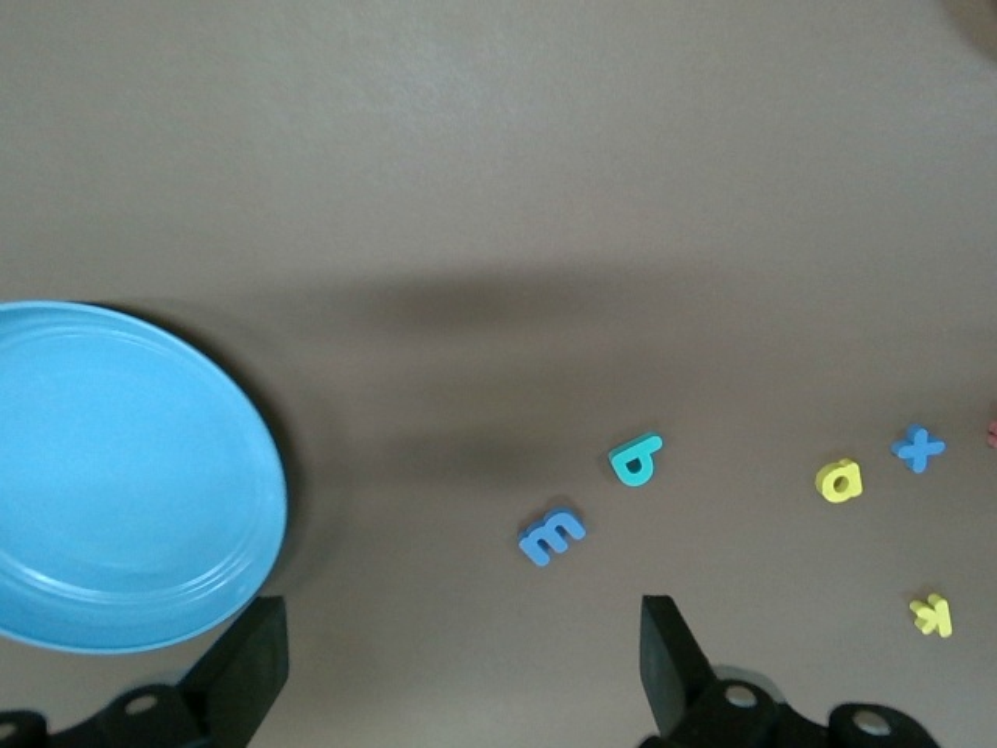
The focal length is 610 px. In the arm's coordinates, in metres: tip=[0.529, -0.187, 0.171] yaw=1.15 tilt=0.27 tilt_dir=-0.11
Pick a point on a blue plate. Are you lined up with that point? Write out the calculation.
Blue plate: at (123, 469)
Spot straight below the gripper: (455, 384)
Error right in the picture ≈ -0.180 m
Error up in the picture ≈ -0.037 m
Picture right, in the arm's axes = (cos(yaw), sin(yaw)) = (cos(1.15), sin(1.15)) = (0.408, 0.913)
Picture up, in the arm's axes = (-sin(yaw), cos(yaw)) = (-0.913, 0.408)
Move = error right × picture right + error up × picture up = -0.180 × (0.408, 0.913) + (-0.037) × (-0.913, 0.408) = (-0.040, -0.179) m
New position = tip + move = (0.529, -0.187) + (-0.040, -0.179) = (0.489, -0.366) m
Length of the move = √((-0.040)² + (-0.179)²) = 0.183 m
Lined up (within 0.02 m)? 0.183 ≥ 0.02, so no
